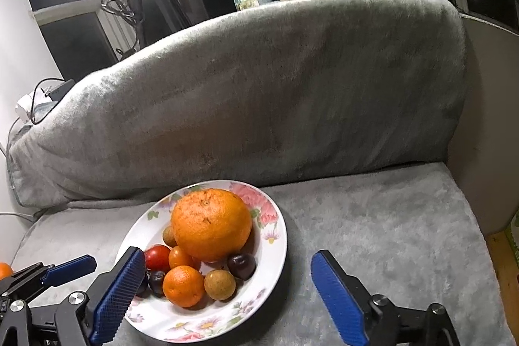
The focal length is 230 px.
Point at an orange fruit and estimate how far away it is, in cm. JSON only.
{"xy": [210, 223], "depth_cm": 18.6}
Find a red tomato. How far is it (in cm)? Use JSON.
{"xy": [156, 255], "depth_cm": 21.8}
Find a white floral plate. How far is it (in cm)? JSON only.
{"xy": [154, 316], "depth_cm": 17.5}
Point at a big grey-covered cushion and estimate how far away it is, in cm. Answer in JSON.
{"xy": [401, 230], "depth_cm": 16.7}
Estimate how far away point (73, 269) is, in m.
0.180
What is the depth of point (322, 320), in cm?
14.6
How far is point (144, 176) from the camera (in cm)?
29.7
